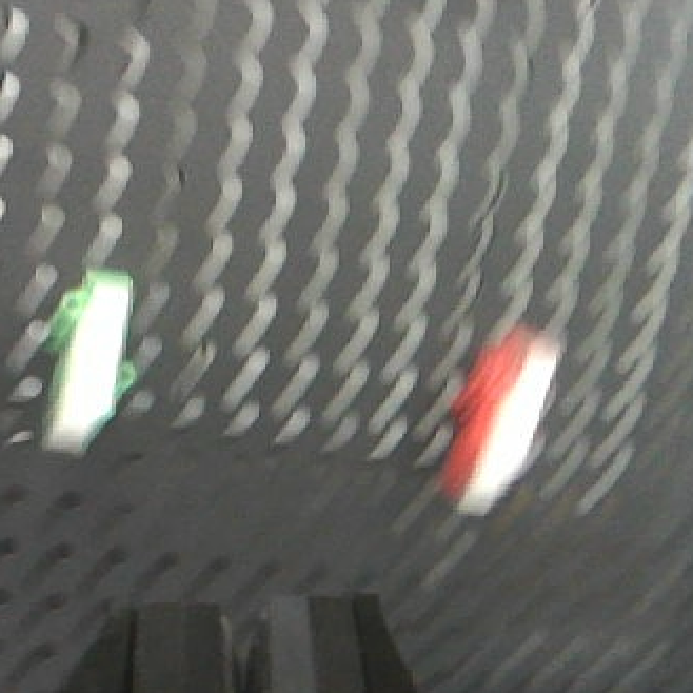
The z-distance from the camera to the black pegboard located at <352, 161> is 31cm.
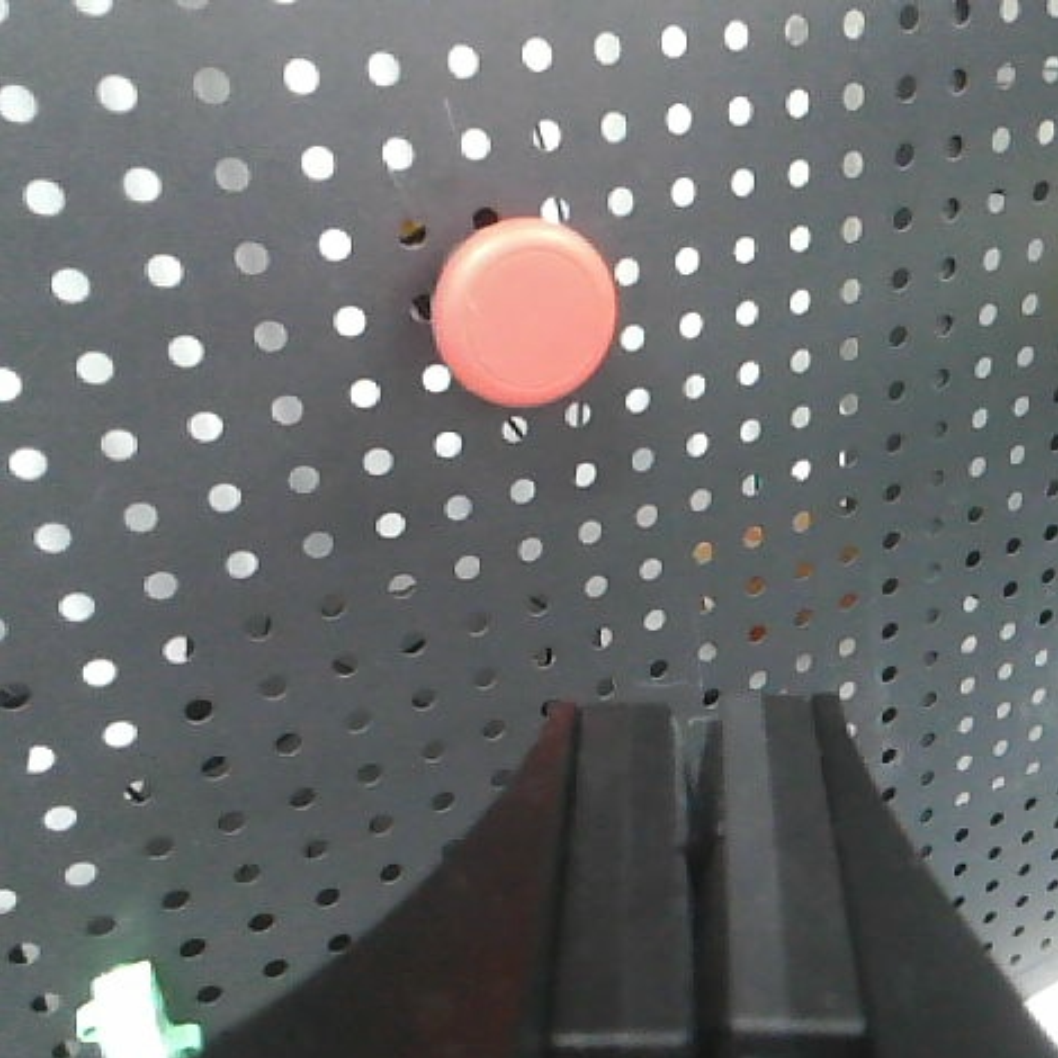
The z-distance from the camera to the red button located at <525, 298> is 22cm.
